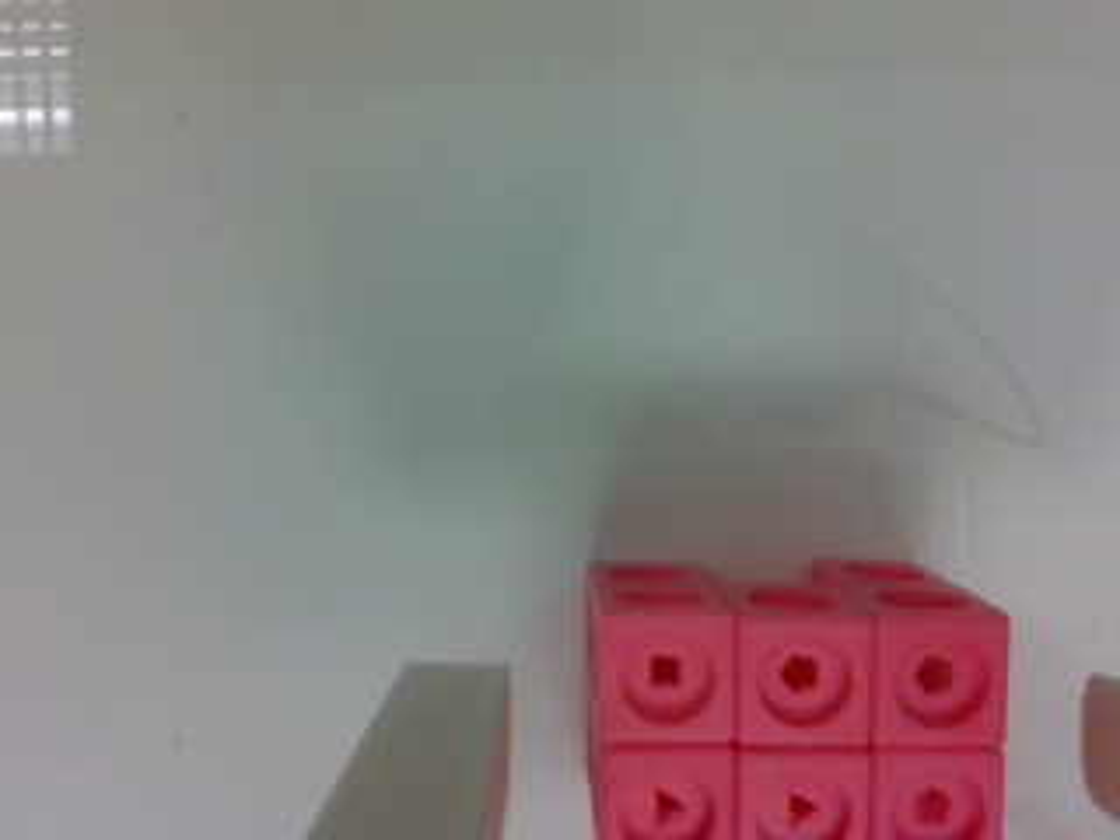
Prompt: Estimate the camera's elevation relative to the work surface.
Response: 0.190 m

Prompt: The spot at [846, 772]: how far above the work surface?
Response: 0.036 m

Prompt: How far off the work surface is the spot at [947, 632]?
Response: 0.036 m

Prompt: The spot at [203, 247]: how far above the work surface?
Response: 0.000 m

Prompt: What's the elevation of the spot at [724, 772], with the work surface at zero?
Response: 0.035 m

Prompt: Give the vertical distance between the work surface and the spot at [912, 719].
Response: 0.036 m

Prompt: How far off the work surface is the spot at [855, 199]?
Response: 0.000 m

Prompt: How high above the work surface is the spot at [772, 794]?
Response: 0.034 m

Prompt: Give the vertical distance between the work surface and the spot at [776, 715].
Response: 0.034 m

